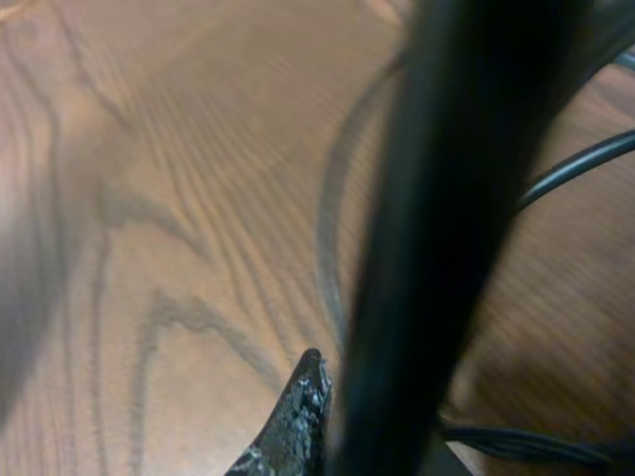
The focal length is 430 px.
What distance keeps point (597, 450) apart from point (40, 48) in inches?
23.63

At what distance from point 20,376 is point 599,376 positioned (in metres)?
0.26

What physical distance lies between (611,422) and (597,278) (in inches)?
1.95

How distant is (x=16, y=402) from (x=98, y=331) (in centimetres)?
5.0

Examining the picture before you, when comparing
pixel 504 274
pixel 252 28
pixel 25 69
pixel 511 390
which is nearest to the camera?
pixel 511 390

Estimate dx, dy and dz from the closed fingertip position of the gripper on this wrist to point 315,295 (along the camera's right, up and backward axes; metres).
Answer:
(-0.005, 0.009, -0.094)

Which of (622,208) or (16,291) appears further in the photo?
(16,291)

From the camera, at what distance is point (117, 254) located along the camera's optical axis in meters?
0.25

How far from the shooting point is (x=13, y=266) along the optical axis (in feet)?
0.92

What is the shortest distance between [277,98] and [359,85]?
0.06 m

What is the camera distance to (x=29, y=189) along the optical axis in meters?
0.32

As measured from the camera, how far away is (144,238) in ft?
0.81

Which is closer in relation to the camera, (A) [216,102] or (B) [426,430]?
(B) [426,430]

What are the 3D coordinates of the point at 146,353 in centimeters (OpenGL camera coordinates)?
(-8.0, -5.4, -20.4)

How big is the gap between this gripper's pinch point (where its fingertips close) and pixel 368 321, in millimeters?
80

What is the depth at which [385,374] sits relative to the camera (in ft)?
0.52

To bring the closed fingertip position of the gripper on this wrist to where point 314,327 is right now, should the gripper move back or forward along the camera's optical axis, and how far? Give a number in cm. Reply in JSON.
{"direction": "forward", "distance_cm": 8.6}

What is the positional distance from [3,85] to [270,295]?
1.477ft

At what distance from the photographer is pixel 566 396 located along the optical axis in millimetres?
135

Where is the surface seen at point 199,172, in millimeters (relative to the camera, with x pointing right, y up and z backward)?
(-72, 40, -264)

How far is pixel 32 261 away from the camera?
0.28 m

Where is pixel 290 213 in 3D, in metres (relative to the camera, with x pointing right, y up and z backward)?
(-0.013, 0.013, -0.220)

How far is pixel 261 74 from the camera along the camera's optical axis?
300 millimetres

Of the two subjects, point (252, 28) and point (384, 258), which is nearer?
point (384, 258)

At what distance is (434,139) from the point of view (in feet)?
0.70

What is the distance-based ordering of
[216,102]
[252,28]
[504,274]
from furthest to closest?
[252,28], [216,102], [504,274]

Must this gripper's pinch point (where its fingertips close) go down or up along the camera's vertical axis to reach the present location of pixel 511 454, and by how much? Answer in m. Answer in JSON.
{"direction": "down", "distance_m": 0.034}
